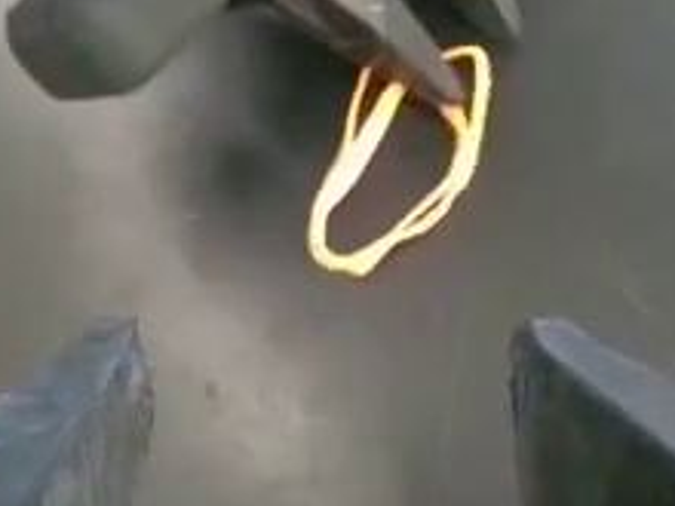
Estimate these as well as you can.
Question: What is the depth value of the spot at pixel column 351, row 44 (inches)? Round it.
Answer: ~11 in.

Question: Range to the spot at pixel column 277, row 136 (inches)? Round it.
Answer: ~12 in.

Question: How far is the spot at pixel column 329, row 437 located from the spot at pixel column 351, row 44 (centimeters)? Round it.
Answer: ~11 cm.

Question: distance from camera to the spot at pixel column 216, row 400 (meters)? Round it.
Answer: ~0.28 m.

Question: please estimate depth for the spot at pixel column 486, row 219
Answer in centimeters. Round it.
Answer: ~29 cm.

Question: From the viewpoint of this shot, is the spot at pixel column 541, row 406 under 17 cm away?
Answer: Yes.

